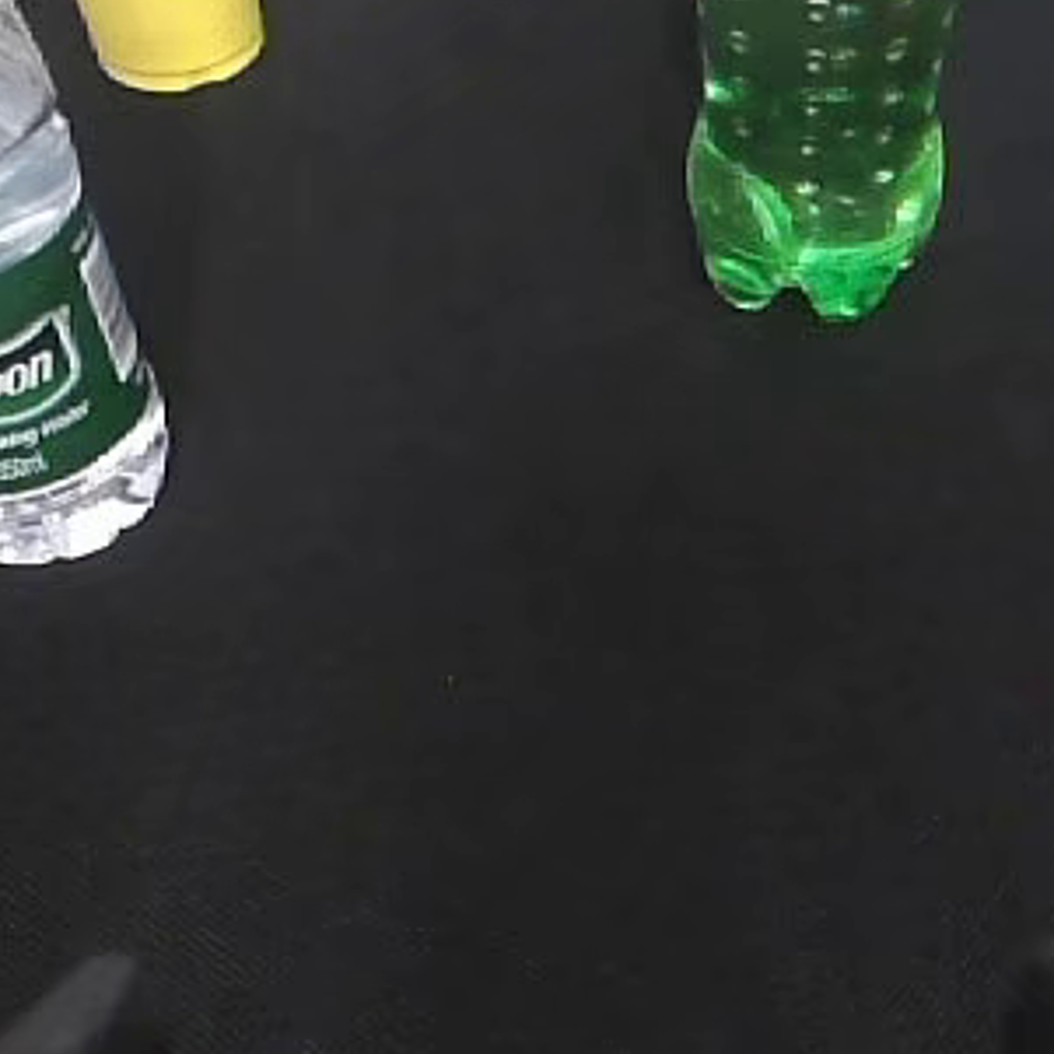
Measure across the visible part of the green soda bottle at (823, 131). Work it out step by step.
True span ≈ 5.0 cm
Opposite edges: (695, 127), (944, 136)
Span in the image = √((944 − 695)² + (136 − 127)²) = 249 px
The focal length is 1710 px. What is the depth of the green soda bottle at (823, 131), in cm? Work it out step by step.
Depth = focal length × true span / span in the image = 1710 × 5.0 / 249 = 34.3 cm
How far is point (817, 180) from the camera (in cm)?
34.6
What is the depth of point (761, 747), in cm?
30.7
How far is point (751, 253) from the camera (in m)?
0.365
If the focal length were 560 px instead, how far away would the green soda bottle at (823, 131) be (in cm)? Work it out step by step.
Depth = focal length × true span / span in the image = 560 × 5.0 / 249 = 11.2 cm
